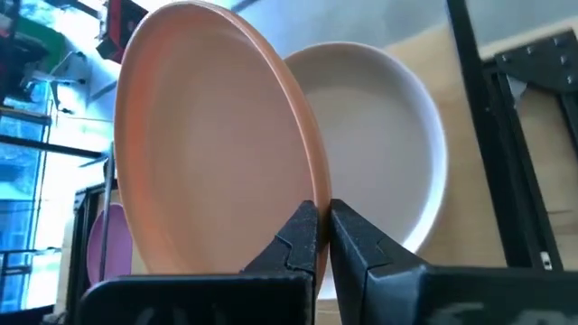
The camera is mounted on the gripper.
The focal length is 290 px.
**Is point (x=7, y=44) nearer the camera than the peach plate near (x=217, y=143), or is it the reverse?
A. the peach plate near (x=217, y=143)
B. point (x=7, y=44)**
A.

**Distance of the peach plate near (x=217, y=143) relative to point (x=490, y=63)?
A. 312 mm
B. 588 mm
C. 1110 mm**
A.

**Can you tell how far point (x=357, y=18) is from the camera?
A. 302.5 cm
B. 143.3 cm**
B.

